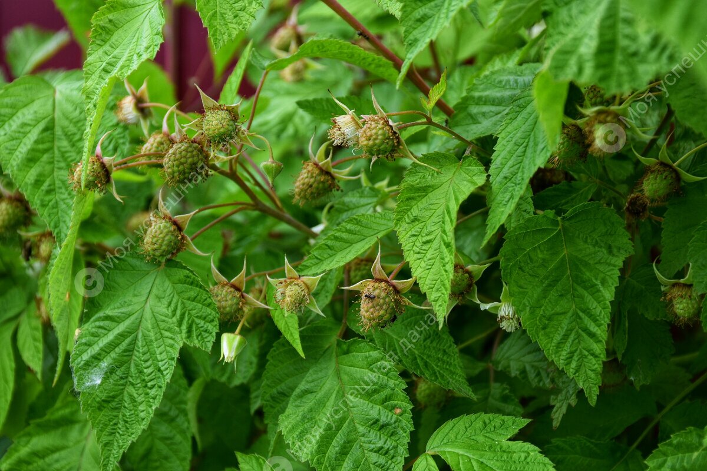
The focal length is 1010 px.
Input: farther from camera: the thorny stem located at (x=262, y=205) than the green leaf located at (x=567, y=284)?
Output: yes
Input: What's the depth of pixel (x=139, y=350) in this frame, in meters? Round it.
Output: Pixel (x=139, y=350) sits about 0.37 meters away.
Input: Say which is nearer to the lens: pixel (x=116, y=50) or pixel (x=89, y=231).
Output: Pixel (x=116, y=50) is closest.
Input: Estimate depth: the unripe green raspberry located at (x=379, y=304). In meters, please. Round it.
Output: About 0.35 meters.
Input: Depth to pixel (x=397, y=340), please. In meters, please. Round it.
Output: About 0.37 meters.
